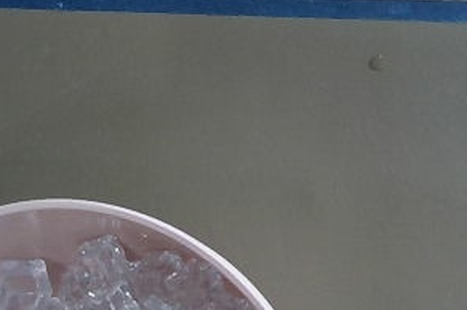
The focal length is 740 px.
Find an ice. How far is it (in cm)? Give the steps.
Position in the image: (18, 283)
Endpoints: (1, 261), (28, 307)
Apparent size = sqrt((28 - 1)^2 + (307 - 261)^2) = 53 px
Actual size ≈ 2.4 cm
Depth = focal length * actual size / apparent size = 740 * 2.4 / 53 = 33.5 cm
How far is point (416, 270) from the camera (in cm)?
34.0
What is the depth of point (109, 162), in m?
0.372
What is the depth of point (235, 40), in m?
0.361
